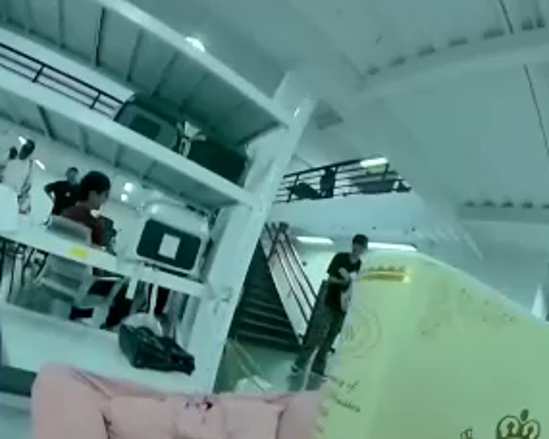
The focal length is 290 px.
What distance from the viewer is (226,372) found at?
5.348 feet

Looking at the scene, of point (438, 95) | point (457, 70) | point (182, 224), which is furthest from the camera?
point (438, 95)

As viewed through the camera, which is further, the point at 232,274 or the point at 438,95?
the point at 438,95

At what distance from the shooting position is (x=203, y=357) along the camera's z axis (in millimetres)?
1577

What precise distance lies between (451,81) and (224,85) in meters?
1.568

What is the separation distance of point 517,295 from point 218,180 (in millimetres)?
4107

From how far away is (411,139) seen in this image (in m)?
2.662

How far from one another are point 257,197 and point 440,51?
4.994 ft

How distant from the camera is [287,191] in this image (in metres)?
7.371

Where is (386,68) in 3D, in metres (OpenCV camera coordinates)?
(0.737, -1.168, 2.074)

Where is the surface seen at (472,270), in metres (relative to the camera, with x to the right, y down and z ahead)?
(2.965, 0.644, 3.691)

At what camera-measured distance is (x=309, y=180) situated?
699.2cm

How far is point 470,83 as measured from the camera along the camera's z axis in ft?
5.773

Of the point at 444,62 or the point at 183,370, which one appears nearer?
the point at 183,370

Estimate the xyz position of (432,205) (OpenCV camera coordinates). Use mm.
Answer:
(1695, -238, 2953)

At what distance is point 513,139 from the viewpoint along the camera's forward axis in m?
1.900

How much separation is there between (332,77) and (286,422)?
226.2 centimetres

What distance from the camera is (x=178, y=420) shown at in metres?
0.485

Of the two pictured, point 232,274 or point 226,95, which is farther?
point 232,274

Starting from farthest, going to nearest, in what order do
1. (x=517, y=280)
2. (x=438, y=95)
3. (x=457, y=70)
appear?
(x=517, y=280) → (x=438, y=95) → (x=457, y=70)

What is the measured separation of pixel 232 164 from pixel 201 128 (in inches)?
20.51

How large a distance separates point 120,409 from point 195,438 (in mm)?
147

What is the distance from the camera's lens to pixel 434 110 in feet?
7.182
